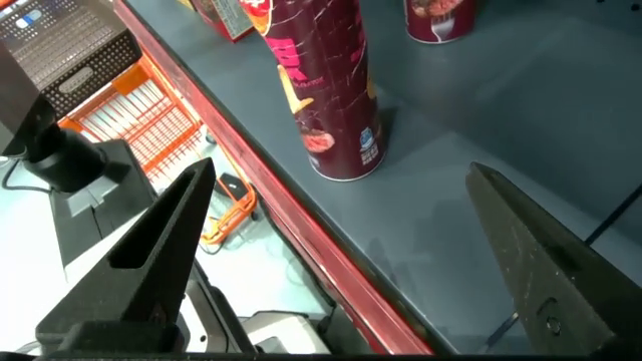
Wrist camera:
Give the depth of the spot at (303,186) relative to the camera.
around 28.2 centimeters
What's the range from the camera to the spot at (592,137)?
around 24.1 centimeters
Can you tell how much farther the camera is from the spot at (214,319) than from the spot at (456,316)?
around 17.5 centimeters
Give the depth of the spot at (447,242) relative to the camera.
around 22.5 centimeters
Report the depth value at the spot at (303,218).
around 27.0 centimeters
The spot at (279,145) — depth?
around 31.6 centimeters
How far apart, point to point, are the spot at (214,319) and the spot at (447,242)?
around 28.2 centimeters
